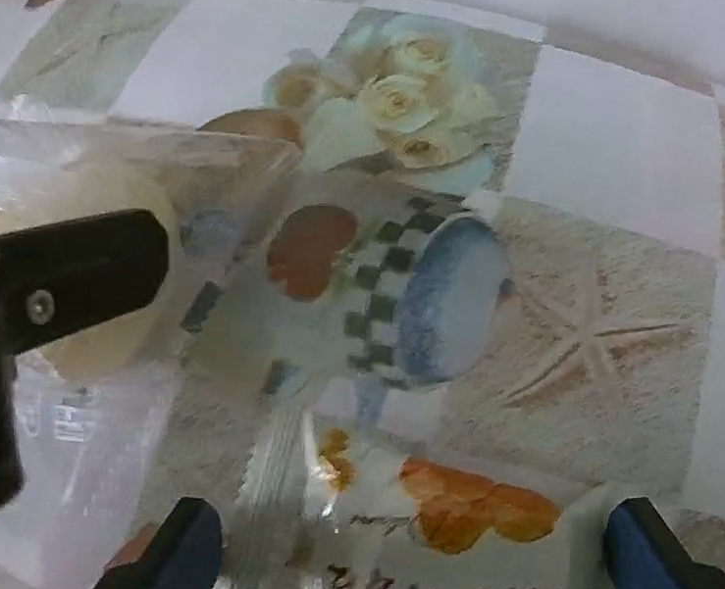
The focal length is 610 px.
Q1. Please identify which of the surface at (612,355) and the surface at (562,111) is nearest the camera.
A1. the surface at (612,355)

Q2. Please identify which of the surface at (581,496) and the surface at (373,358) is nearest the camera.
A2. the surface at (581,496)

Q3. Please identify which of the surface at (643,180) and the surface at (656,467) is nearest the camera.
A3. the surface at (656,467)

